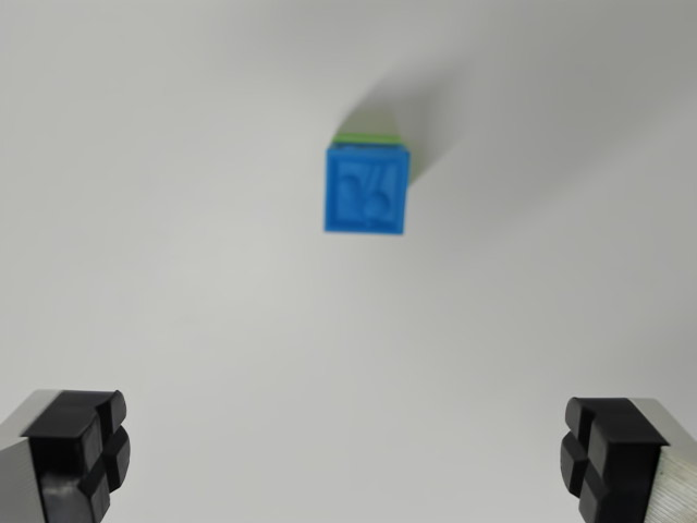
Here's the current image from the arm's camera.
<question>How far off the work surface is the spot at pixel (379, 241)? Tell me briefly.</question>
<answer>Its height is 0.000 metres.</answer>
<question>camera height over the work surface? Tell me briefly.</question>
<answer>The camera is at 0.457 metres.</answer>
